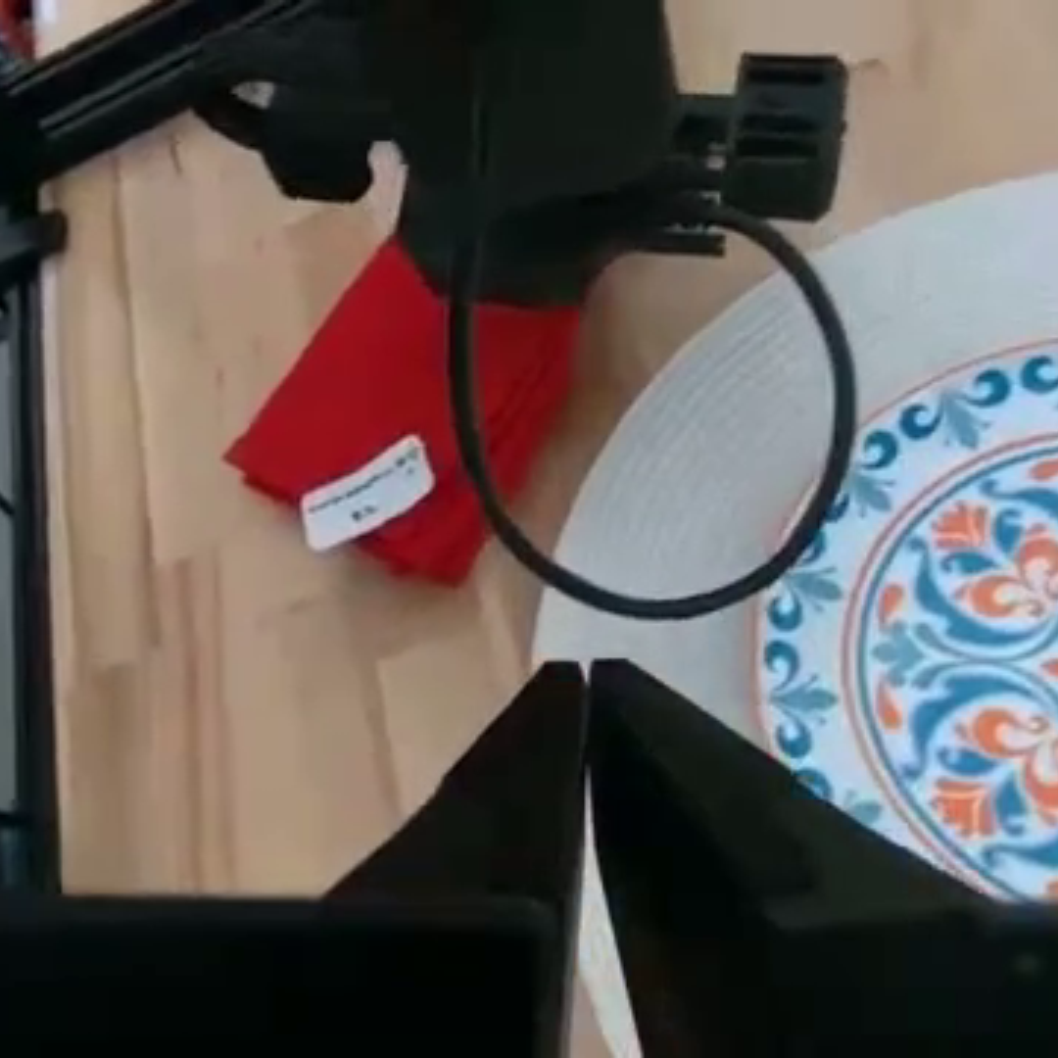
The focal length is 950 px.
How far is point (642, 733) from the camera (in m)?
0.082
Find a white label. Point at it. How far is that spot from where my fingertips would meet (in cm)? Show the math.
Where the fingertips would meet: pixel (581, 697), depth ≈ 10.9 cm
White label: pixel (362, 489), depth ≈ 35.6 cm
Ahead = object depth - fingertip depth = 35.6 - 10.9 = 24.7 cm
Right of the fingertips ≈ -5.8 cm
Down from the fingertips ≈ -3.6 cm
Distance = √(ahead² + right² + down²) = √(24.7² + (-5.8)² + (-3.6)²) = 25.6 cm
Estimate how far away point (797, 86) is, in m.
0.276
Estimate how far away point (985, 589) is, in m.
0.285
